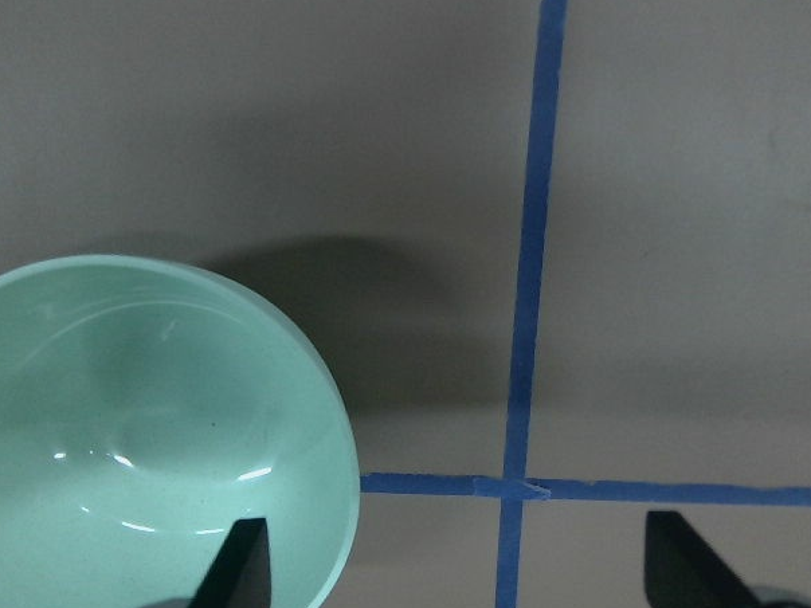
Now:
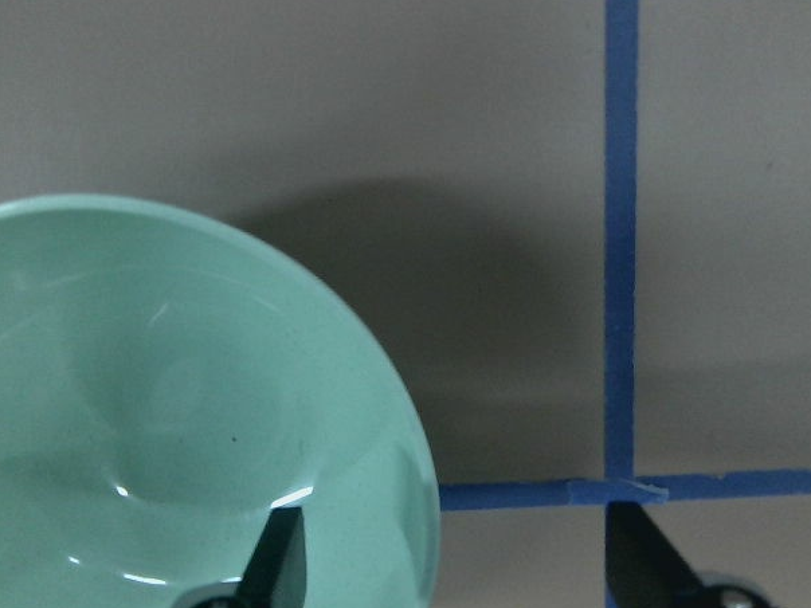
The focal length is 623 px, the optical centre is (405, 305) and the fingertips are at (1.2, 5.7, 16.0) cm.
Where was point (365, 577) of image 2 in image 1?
[305, 538]
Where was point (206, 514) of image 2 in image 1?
[186, 481]
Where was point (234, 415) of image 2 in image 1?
[215, 407]
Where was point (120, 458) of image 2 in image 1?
[121, 435]
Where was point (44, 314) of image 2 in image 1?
[66, 332]
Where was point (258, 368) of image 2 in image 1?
[238, 372]
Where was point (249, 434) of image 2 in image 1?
[225, 421]
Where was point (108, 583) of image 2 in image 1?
[108, 527]
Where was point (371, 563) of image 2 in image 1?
[310, 527]
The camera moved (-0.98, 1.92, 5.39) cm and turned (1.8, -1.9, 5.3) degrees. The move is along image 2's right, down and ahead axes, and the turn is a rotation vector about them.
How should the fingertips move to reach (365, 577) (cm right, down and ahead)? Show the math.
In image 1: (305, 538)
Lens distortion: small
Corrected for the turn = (305, 538) rotated by (-1.8, 1.9, -5.3) degrees = (348, 567)
Disparity in x = 348 - 365 = -17 px
Pixels from centre = 348 - 405 = -57 px
Depth = (focal length · move right - pixels from centre · move ahead) / disparity = (623 · (-0.98) - (-57) · 5.39) / (-17) = (-610.54 - (-307.23)) / (-17) = -303.31 / (-17) = 17.8 cm
Right of the camera = (x - centre x) · depth / focal length = (365 - 405) · 17.8 / 623 = -1.1 cm
Down from the camera = (y - centre y) · depth / focal length = (577 - 305) · 17.8 / 623 = 7.8 cm
From the fingertips = (right, down, depth) - fingertips = (-1.1, 7.8, 17.8) - (1.2, 5.7, 16.0) = (-2.3, 2.1, 1.8) cm
Would the fingertips close on that exact spot? no
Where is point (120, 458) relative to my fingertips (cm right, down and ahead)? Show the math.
In image 1: (121, 435)
Lens distortion: small
Corrected for the turn = (121, 435) rotated by (-1.8, 1.9, -5.3) degrees = (157, 478)
Disparity in x = 157 - 120 = 37 px
Pixels from centre = 157 - 405 = -248 px
Depth = (focal length · move right - pixels from centre · move ahead) / disparity = (623 · (-0.98) - (-248) · 5.39) / 37 = (-610.54 - (-1336.72)) / 37 = 726.18 / 37 = 19.6 cm
Right of the camera = (x - centre x) · depth / focal length = (120 - 405) · 19.6 / 623 = -9.0 cm
Down from the camera = (y - centre y) · depth / focal length = (458 - 305) · 19.6 / 623 = 4.8 cm
From the fingertips = (right, down, depth) - fingertips = (-9.0, 4.8, 19.6) - (1.2, 5.7, 16.0) = (-10.2, -0.9, 3.6) cm
Would the fingertips close on that exact spot? no
